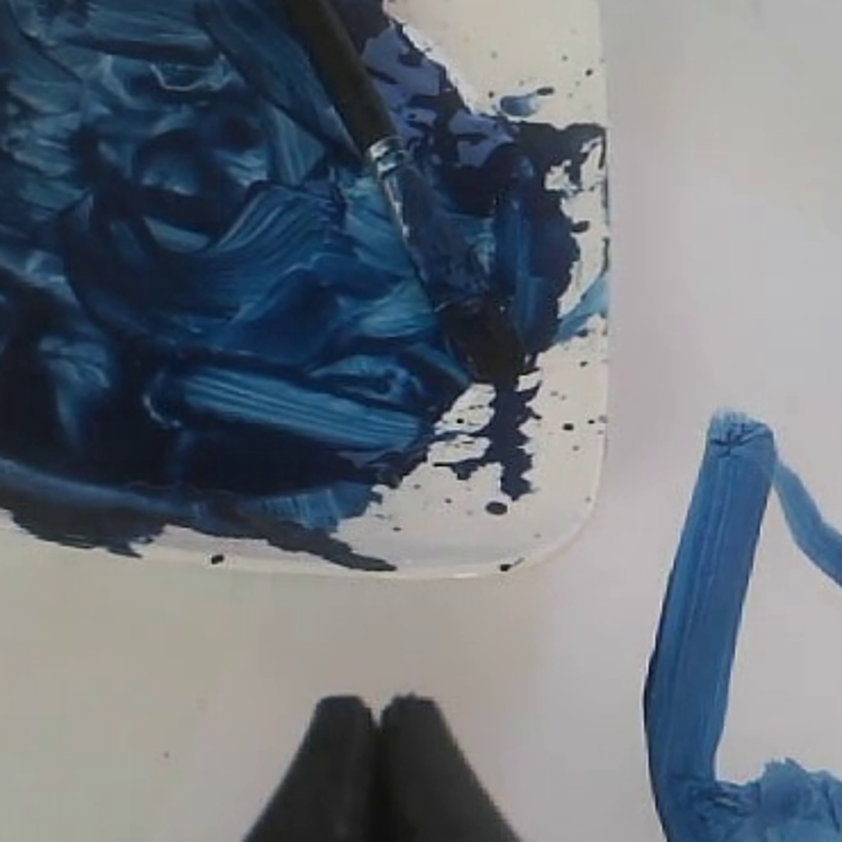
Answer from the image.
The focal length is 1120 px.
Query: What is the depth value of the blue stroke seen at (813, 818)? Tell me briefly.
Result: About 28.2 cm.
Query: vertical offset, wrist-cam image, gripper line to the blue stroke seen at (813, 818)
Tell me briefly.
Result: About 10.6 cm down.
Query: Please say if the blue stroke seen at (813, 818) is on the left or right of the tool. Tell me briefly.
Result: Right!
